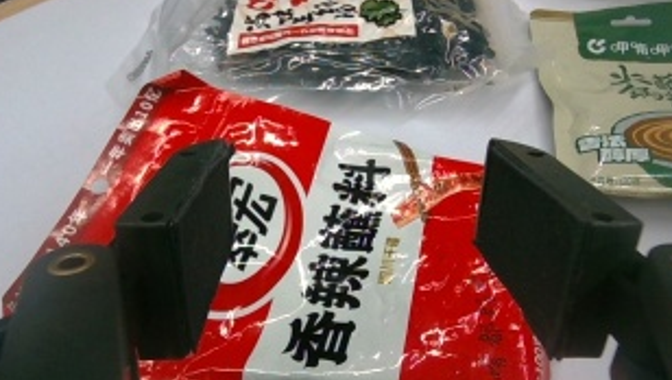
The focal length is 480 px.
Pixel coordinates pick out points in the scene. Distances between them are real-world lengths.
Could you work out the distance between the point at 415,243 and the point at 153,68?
Around 21.4 cm, point to point.
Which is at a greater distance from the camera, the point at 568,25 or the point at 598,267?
Farther: the point at 568,25
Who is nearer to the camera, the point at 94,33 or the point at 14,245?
I'd say the point at 14,245.
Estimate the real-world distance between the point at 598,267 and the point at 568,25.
It's about 30.9 cm.
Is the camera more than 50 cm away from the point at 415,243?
No
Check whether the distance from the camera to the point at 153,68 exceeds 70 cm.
No
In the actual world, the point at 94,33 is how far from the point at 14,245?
Just about 19.3 cm.
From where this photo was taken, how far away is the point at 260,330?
19.1 cm from the camera.
